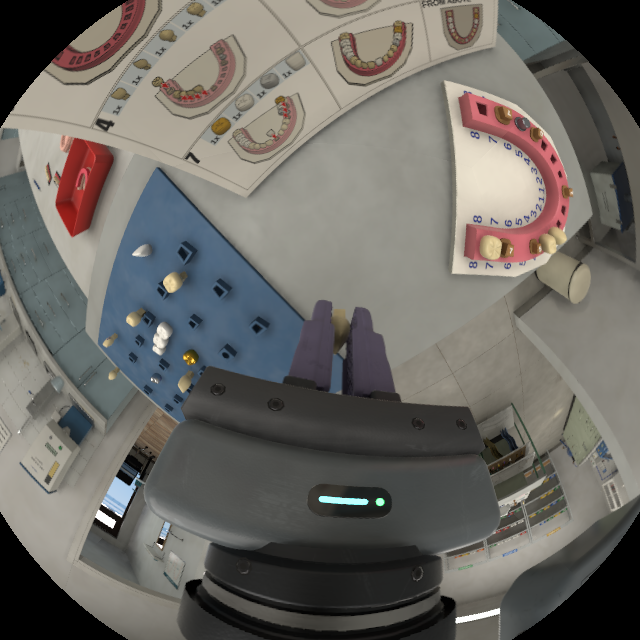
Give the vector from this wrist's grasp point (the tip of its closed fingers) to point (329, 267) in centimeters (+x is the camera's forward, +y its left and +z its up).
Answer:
(10.4, 0.2, 6.2)

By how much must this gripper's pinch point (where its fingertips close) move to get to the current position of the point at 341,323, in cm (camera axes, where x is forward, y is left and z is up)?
(-1.0, 0.0, -0.1)

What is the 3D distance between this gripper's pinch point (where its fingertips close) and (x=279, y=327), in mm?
158

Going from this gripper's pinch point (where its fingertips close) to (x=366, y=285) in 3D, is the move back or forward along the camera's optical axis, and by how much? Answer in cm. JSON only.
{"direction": "forward", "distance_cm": 11.1}

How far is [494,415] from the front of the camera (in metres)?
1.68

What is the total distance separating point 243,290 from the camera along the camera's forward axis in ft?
0.90

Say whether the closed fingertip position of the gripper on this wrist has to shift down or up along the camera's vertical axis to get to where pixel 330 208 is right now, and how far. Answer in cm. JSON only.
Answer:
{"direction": "up", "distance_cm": 12.2}

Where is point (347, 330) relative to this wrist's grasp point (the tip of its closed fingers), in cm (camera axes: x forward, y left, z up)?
(-1.1, -0.4, -0.6)

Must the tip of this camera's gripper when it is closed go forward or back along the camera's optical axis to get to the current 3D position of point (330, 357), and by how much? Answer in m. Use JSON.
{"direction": "back", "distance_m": 0.055}

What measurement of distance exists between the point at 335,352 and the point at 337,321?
0.02 metres

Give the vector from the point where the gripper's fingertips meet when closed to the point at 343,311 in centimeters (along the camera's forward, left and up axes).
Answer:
(1.4, -0.4, 0.7)

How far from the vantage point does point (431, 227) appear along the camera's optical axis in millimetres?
219

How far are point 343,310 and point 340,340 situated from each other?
39 mm

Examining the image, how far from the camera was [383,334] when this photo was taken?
0.970ft

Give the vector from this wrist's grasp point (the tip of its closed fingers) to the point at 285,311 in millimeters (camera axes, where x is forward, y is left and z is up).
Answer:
(130, 57, 12)

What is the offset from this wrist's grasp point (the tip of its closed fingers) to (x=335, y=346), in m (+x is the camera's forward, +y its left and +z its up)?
(-0.015, 0.004, -0.015)

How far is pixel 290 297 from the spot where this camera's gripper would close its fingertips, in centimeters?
14.1

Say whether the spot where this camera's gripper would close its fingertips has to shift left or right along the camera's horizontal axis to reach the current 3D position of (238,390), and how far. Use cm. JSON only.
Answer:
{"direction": "left", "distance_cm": 3.7}

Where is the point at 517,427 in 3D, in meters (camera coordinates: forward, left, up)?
(1.854, -2.537, -1.381)
